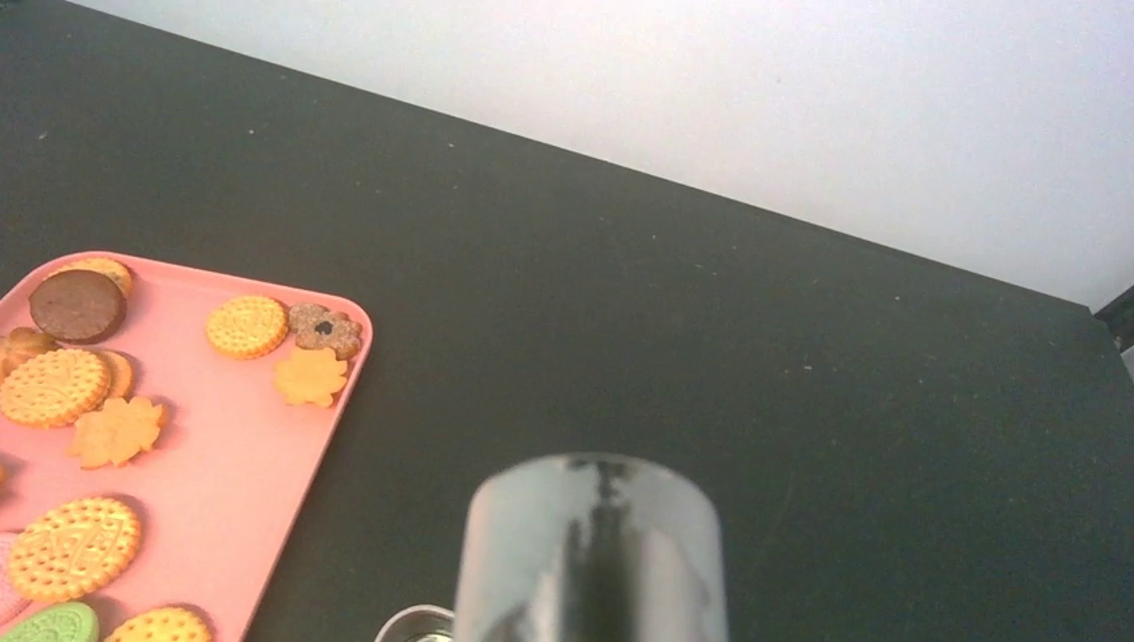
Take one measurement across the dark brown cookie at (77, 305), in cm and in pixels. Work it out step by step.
Real size ≈ 4.5 cm
Edge pixels: (77, 270), (77, 344)
Size in pixels = 344 - 270 = 74 px
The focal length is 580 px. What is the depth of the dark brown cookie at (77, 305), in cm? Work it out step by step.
Distance from the camera = focal length × real size / size in pixels = 580 × 4.5 / 74 = 35.3 cm
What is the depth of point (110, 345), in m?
0.348
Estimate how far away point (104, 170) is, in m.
0.450
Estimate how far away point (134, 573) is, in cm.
27.3
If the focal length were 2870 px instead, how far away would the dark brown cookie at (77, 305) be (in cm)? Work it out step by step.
Distance from the camera = focal length × real size / size in pixels = 2870 × 4.5 / 74 = 174.5 cm
